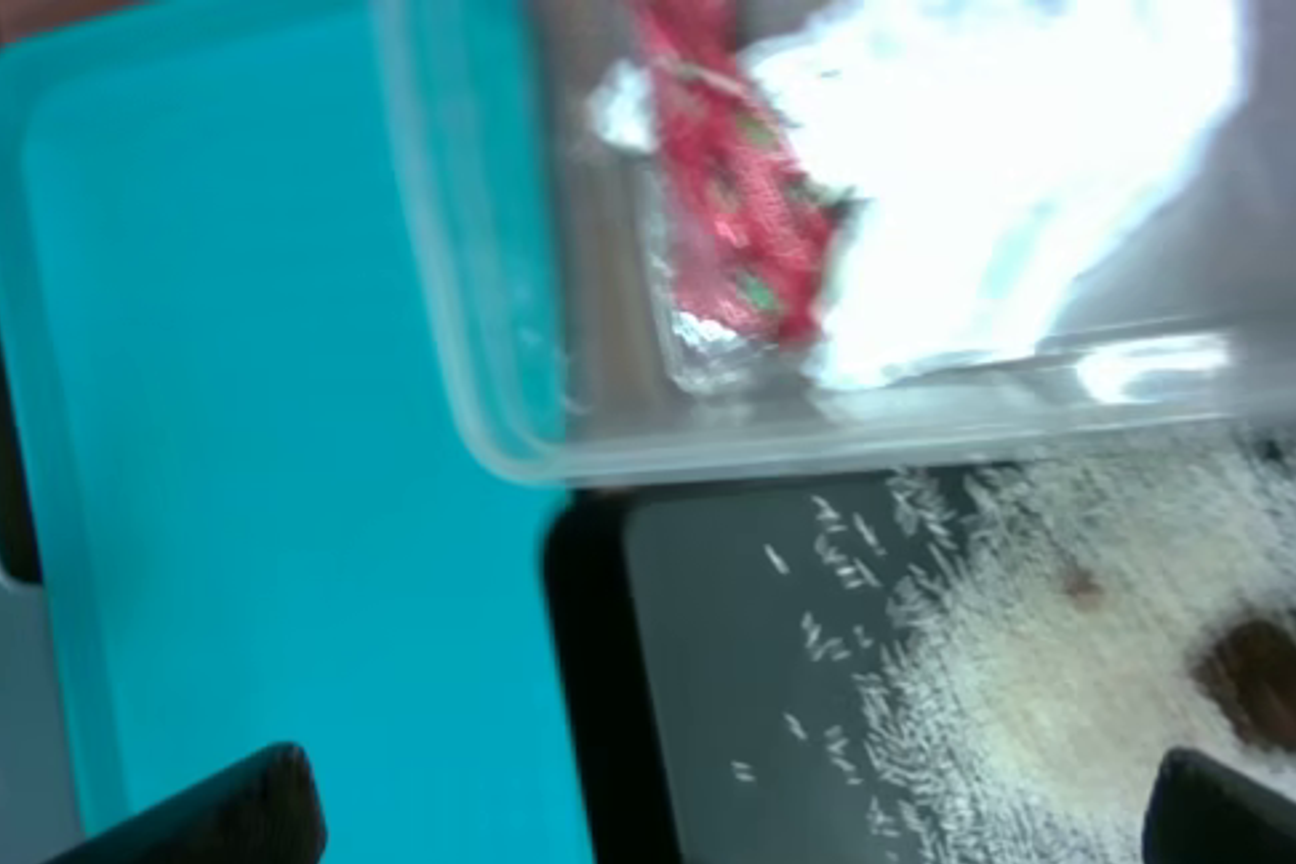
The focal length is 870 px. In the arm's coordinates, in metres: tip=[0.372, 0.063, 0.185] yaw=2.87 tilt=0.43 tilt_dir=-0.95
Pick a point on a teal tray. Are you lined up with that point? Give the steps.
Teal tray: at (289, 545)
Spot straight below the gripper: (936, 499)
Offset right in the picture ≈ -0.274 m
Offset up in the picture ≈ -0.041 m
Picture right, in the arm's axes = (cos(yaw), sin(yaw)) = (cos(2.87), sin(2.87)) = (-0.963, 0.268)
Picture up, in the arm's axes = (-sin(yaw), cos(yaw)) = (-0.268, -0.963)
Move = offset right × picture right + offset up × picture up = -0.274 × (-0.963, 0.268) + (-0.041) × (-0.268, -0.963) = (0.275, -0.034) m
New position = tip + move = (0.372, 0.063) + (0.275, -0.034) = (0.647, 0.029) m
Distance to move = √(0.275² + (-0.034)²) = 0.277 m
Lined up (within 0.02 m)? 0.277 ≥ 0.02, so no
